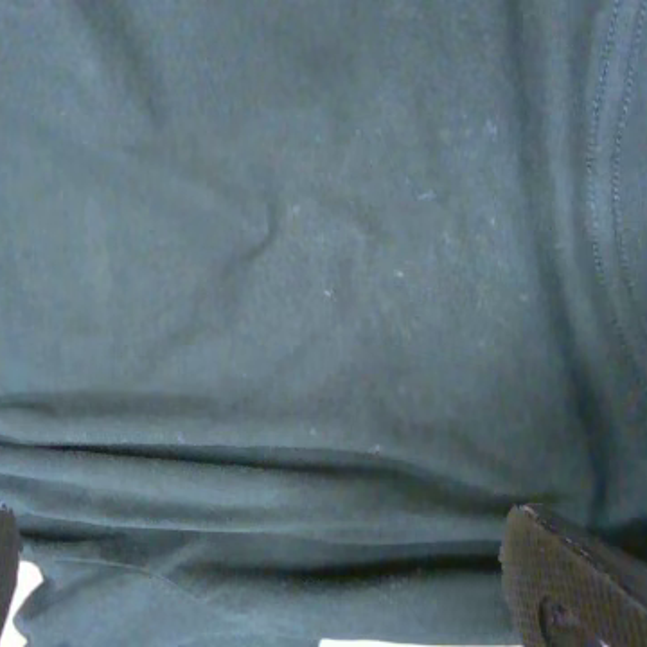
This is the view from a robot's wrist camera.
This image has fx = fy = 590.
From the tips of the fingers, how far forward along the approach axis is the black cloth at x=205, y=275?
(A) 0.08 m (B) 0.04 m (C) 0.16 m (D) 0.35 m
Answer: (C) 0.16 m
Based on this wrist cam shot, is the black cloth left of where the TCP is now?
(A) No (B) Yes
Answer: (B) Yes
